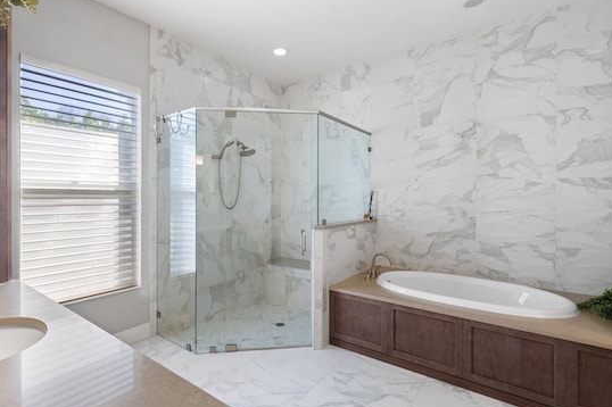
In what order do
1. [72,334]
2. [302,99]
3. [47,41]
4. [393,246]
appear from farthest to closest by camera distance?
[302,99], [393,246], [47,41], [72,334]

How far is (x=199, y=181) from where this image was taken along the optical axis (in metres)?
2.74

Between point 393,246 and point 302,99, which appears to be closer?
point 393,246

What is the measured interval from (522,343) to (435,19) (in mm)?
2577

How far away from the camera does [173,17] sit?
2635mm

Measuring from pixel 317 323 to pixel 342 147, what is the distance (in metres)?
1.75

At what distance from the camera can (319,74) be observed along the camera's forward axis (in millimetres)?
3956

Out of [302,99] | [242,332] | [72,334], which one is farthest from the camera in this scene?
[302,99]

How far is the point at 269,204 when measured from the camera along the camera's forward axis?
10.5 feet

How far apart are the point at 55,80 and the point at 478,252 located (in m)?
3.72

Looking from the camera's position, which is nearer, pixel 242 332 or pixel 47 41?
pixel 47 41

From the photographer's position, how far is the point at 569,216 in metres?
2.65

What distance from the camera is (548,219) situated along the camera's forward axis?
2719 mm

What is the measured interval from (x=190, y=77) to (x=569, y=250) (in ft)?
12.0

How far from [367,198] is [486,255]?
1248mm

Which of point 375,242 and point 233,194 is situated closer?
point 233,194

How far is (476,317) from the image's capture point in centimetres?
212

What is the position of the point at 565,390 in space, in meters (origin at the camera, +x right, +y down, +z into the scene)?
(1.46, 1.06, 1.84)

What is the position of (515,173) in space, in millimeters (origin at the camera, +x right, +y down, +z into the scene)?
(1806, -258, 2844)

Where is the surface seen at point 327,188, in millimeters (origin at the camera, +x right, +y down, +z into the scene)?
(197, -146, 3089)

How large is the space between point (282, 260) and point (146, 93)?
2.00m

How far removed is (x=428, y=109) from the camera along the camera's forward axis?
3248 mm

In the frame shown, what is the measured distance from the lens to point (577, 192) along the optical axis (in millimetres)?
2626
